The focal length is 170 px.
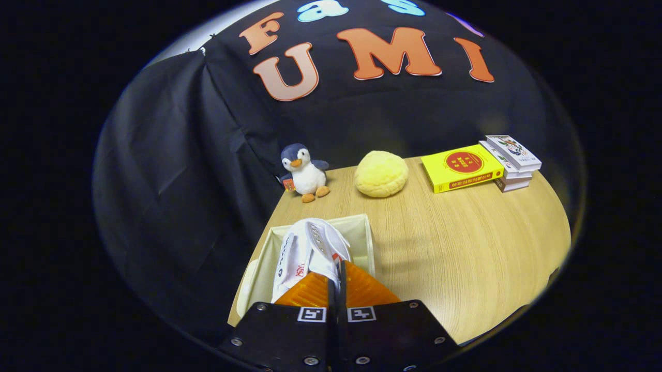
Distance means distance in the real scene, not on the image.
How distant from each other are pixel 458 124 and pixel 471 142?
119 millimetres

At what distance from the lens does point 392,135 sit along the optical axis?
651 mm

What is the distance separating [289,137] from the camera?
2.574 ft

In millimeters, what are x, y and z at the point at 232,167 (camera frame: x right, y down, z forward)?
(-544, -155, 768)

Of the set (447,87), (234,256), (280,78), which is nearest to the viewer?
(447,87)

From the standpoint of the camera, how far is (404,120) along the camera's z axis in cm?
58.5

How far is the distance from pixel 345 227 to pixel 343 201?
0.948 feet

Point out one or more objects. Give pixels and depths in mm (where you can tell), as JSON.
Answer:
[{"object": "plush penguin", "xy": [305, 173], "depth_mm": 568}, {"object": "round yellow cushion", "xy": [381, 174], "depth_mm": 458}, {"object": "white shoe", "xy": [305, 253]}, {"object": "table", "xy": [465, 248], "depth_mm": 296}, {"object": "cream fabric storage box", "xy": [366, 235]}, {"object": "yellow book", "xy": [461, 166], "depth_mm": 437}]

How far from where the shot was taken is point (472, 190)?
409 mm

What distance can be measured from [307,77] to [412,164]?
59.0 cm

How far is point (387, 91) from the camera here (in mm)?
515

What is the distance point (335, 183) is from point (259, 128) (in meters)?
0.53

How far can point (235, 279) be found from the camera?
2.255 feet

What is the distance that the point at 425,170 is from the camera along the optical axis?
0.55 metres

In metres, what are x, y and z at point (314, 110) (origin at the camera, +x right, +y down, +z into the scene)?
(-0.093, -0.409, 0.651)

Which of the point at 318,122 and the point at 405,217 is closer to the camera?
the point at 405,217

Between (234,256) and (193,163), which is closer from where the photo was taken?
(193,163)

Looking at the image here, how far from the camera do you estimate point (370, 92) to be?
53.7 centimetres
